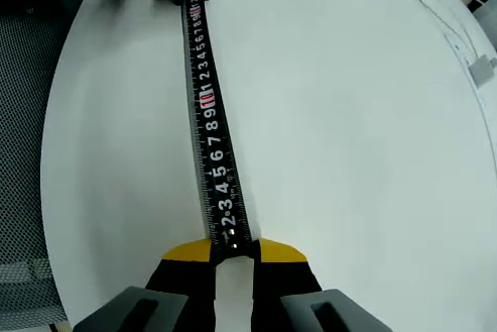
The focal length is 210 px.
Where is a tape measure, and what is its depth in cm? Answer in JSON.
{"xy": [220, 190], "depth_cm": 11.5}
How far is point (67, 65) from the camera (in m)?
0.172
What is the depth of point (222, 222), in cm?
10.9
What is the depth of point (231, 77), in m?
0.160
